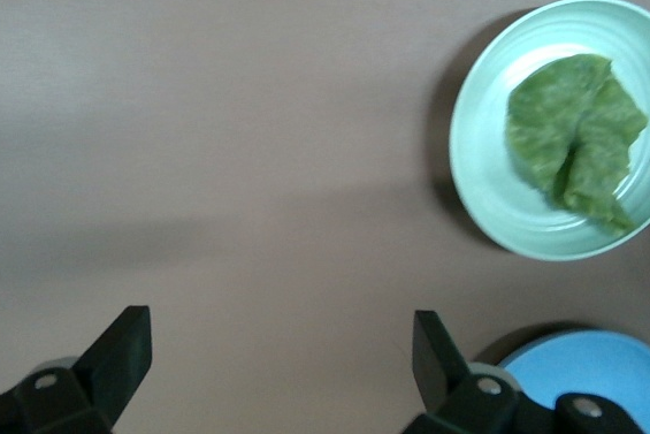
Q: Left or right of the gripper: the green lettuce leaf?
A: right
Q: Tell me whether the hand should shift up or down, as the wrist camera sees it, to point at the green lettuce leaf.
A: up
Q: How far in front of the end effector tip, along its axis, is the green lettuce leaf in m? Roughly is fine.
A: 0.19 meters
